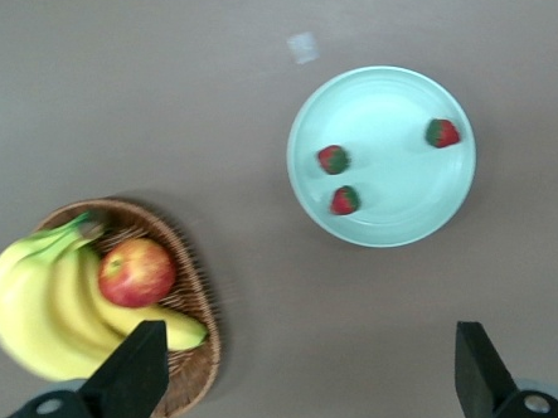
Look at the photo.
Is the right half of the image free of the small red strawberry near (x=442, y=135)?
No.

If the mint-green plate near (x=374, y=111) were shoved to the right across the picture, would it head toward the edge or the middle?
The edge.

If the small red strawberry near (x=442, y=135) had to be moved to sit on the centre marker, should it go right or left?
Left.

